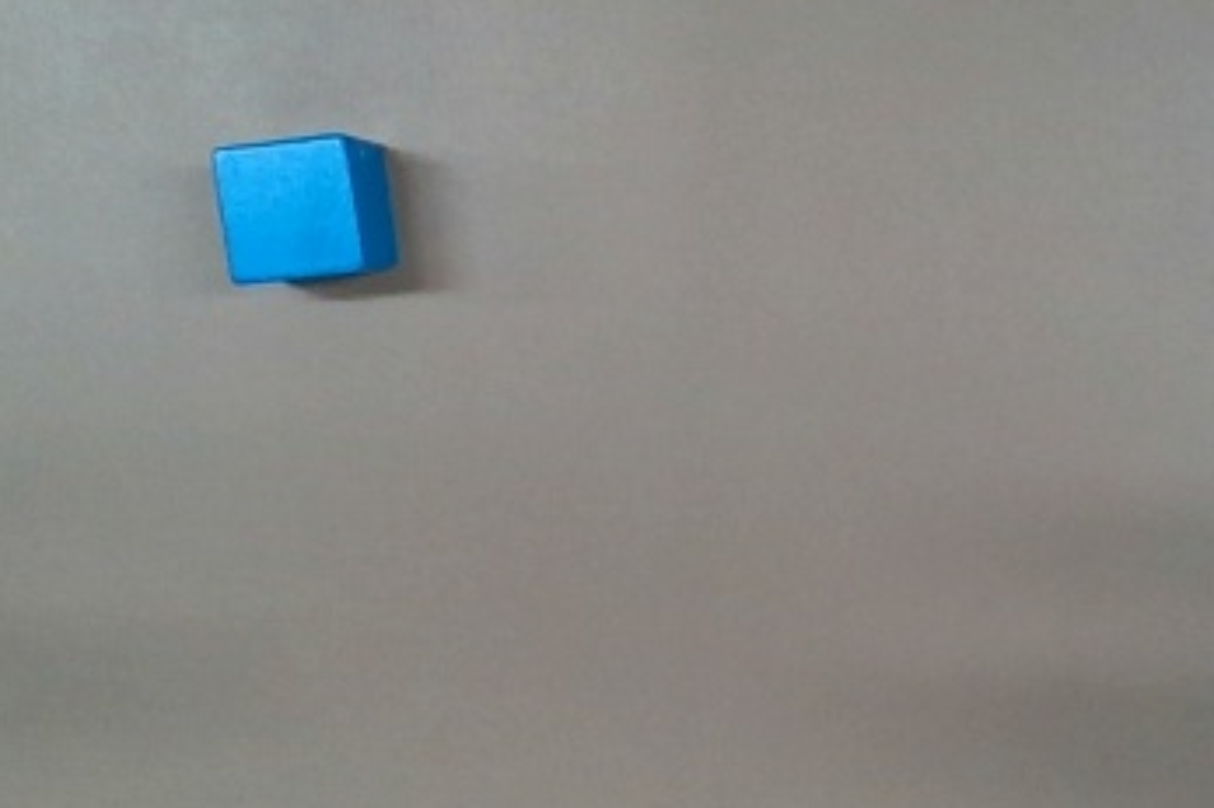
Is the bright blue matte cube @ column 302, row 201 narrower than a width of 14 centimeters? Answer yes or no.
yes

Should the bright blue matte cube @ column 302, row 201 go left or right if it is to be horizontally centred in this photo?
right

